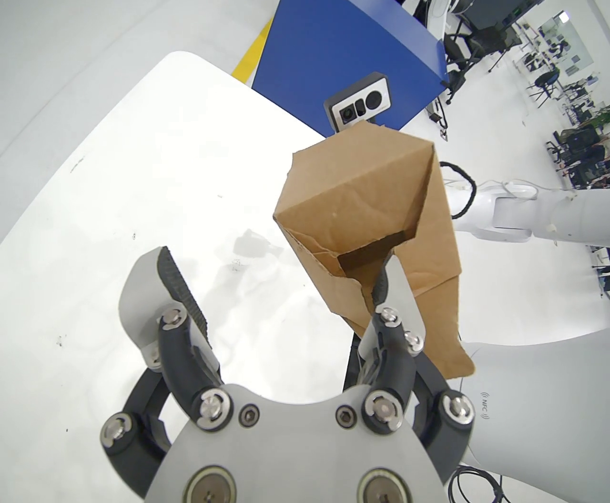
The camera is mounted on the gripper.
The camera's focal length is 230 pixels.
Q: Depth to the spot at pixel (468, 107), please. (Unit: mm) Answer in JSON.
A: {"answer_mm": 2852}
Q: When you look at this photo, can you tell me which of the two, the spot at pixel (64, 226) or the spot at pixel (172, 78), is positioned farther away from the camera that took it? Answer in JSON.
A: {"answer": "spot at pixel (172, 78)"}
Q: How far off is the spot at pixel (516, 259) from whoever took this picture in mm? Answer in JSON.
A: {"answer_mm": 2578}
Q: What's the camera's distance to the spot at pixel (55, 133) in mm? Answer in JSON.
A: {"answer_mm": 915}
